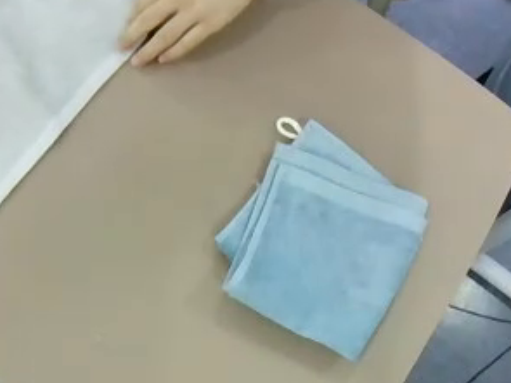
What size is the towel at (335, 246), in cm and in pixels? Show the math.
Actual span ≈ 17.5 cm
Opposite edges: (251, 196), (401, 286)
Span in the image = sqrt((401 - 251)^2 + (286 - 196)^2) = 175 px
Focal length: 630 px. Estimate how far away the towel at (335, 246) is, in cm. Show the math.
Depth = focal length * actual span / span in the image = 630 * 17.5 / 175 = 63.0 cm
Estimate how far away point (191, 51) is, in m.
0.673
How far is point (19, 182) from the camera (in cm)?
62.6
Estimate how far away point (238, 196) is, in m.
0.638
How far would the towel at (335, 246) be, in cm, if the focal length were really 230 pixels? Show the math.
Depth = focal length * actual span / span in the image = 230 * 17.5 / 175 = 23.0 cm
